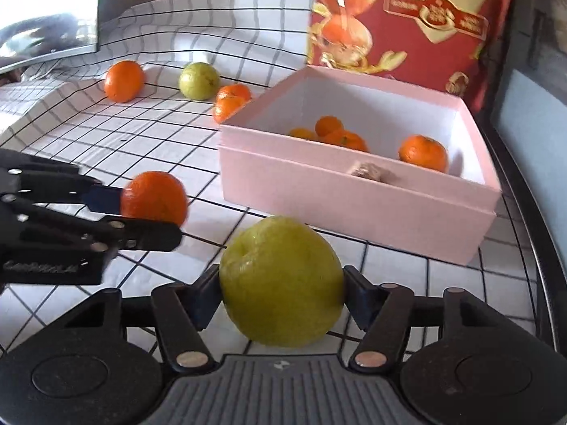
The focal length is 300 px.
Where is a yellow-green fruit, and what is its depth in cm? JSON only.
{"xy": [280, 281], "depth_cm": 9.4}
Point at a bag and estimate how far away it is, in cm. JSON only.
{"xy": [412, 3], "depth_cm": 26.2}
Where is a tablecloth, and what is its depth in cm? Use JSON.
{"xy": [149, 137], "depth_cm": 33.9}
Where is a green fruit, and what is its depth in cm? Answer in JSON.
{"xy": [199, 81], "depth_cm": 39.4}
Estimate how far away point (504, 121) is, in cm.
28.8
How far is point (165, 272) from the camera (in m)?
0.19
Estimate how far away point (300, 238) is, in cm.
10.4
